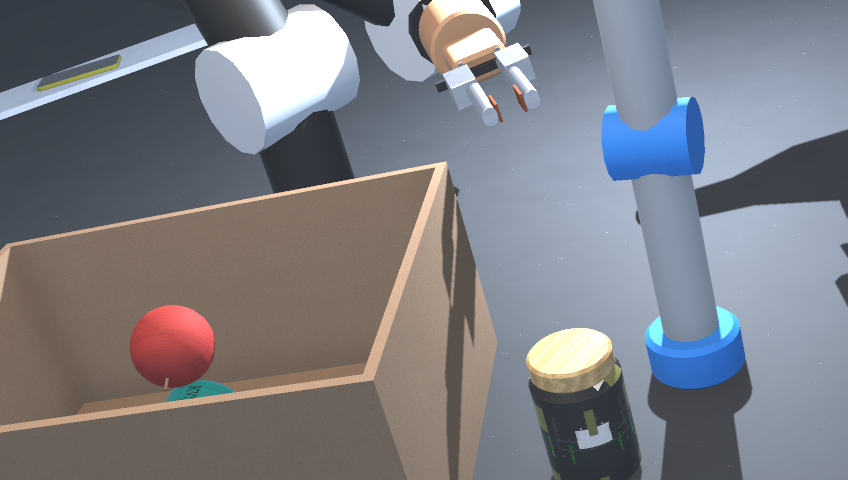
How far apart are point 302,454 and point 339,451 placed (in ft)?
0.08

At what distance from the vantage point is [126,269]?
3.311ft

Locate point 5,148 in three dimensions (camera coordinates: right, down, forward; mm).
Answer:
(-695, -152, 1955)

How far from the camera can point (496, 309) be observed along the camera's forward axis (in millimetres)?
1044

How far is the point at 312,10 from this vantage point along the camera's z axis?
114.9 centimetres

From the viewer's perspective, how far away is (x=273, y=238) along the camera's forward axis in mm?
972

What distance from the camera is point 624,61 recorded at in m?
0.77

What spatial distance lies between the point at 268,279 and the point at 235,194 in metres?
0.50

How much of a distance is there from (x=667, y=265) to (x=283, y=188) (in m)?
0.47

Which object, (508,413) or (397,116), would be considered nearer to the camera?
(508,413)

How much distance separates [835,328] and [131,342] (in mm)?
529

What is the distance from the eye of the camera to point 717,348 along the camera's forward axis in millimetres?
844

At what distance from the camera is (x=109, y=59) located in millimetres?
2242

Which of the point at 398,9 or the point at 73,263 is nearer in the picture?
the point at 73,263

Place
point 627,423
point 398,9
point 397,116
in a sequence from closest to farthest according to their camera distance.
1. point 627,423
2. point 398,9
3. point 397,116

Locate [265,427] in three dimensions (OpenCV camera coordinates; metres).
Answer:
(-0.093, 0.110, 0.690)

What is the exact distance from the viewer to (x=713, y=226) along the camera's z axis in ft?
3.52

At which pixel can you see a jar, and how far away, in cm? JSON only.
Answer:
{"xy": [583, 406], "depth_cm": 75.2}
